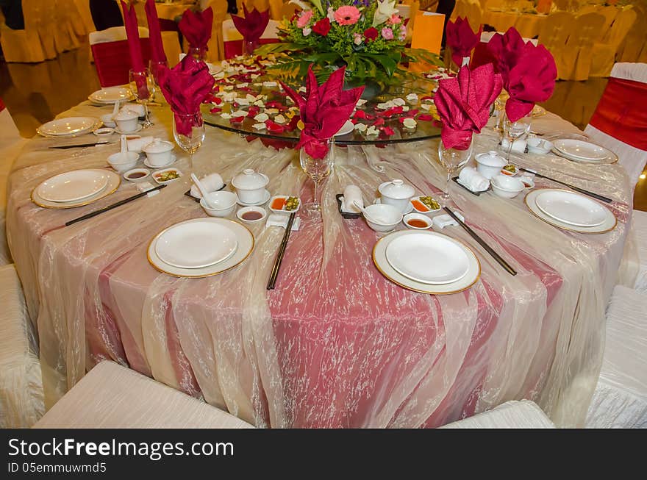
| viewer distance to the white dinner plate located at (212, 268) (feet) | 3.7 |
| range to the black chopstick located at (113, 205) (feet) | 4.5 |
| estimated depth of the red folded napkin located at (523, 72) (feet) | 4.9 |
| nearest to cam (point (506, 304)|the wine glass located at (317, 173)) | point (506, 304) |
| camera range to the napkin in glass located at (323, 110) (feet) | 3.9 |
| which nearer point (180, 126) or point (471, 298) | point (471, 298) |
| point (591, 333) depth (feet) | 4.3 |
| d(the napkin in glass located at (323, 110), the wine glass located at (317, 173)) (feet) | 0.6 |
